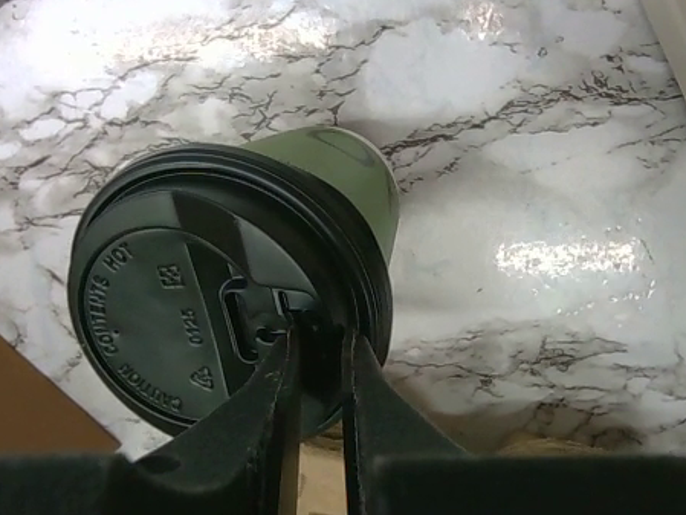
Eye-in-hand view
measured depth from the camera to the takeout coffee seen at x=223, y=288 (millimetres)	148
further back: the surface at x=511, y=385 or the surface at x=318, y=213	surface at x=511, y=385
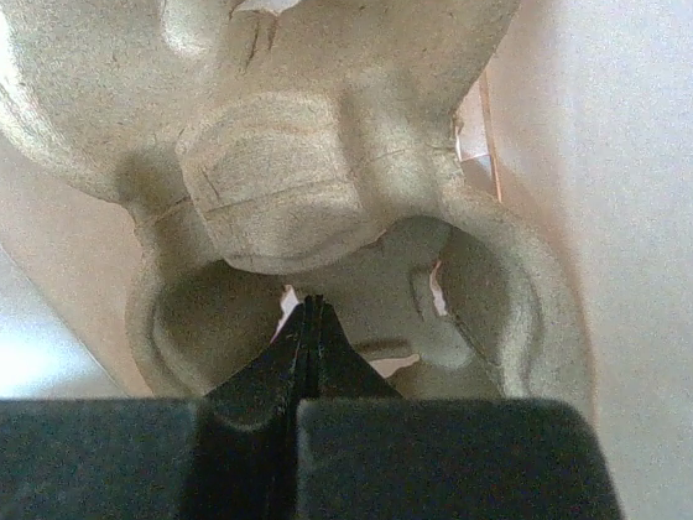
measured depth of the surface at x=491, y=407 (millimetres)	34
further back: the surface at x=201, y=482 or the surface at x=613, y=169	surface at x=613, y=169
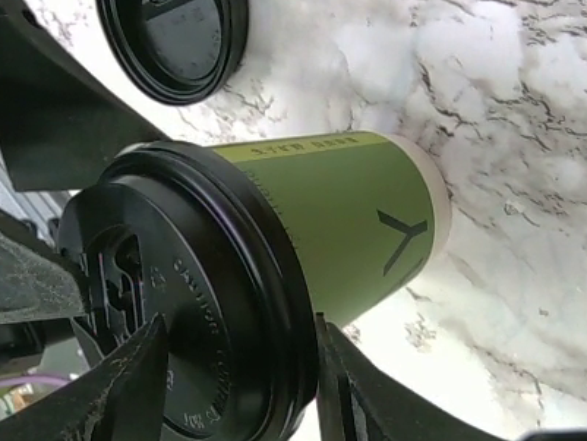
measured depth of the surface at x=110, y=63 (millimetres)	407
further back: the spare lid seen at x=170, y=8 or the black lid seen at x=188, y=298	spare lid
